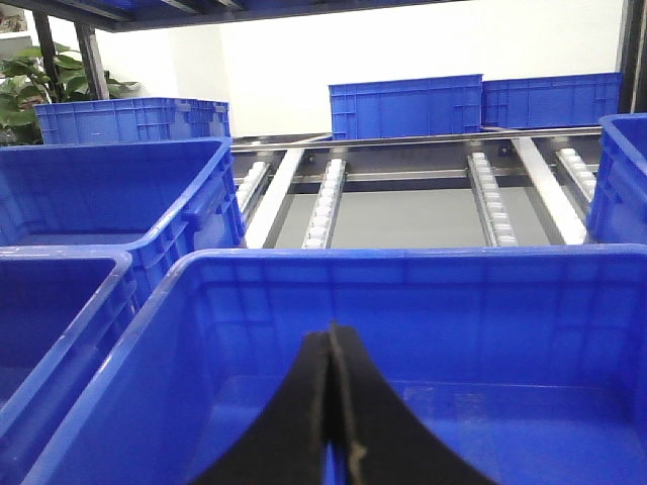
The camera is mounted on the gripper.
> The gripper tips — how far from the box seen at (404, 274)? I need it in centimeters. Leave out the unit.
34
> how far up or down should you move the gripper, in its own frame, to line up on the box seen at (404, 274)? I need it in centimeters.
down: 12
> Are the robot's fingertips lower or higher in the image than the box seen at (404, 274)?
lower
